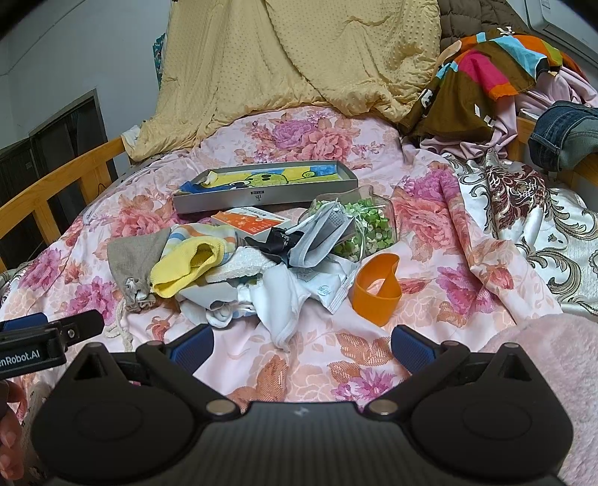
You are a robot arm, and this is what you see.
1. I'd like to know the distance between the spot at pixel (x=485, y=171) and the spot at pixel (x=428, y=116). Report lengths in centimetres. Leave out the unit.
24.9
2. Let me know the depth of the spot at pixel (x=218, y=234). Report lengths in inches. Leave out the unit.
16.6
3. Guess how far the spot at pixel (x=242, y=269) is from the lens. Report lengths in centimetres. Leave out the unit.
31.5
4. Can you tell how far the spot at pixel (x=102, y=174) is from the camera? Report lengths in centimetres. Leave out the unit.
64.6
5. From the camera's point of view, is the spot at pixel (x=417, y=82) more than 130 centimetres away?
No
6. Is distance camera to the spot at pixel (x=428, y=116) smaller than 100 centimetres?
Yes
